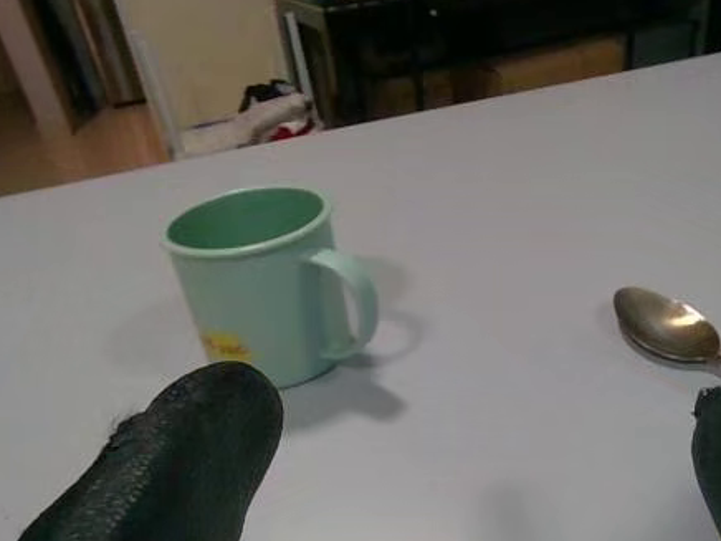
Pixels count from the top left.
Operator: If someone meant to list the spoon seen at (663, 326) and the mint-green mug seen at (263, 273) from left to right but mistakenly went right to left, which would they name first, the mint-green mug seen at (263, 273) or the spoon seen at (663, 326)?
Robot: the spoon
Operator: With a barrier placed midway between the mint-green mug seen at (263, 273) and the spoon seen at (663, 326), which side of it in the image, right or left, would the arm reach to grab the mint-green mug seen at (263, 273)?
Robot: left
